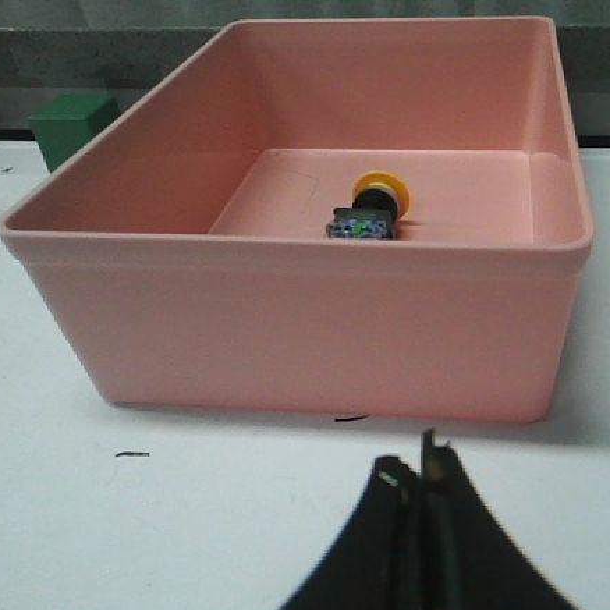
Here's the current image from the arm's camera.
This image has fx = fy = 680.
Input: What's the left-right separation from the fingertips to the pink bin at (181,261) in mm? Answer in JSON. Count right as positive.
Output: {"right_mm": -93}
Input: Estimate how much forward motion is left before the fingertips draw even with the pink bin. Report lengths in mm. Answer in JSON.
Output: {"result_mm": 165}
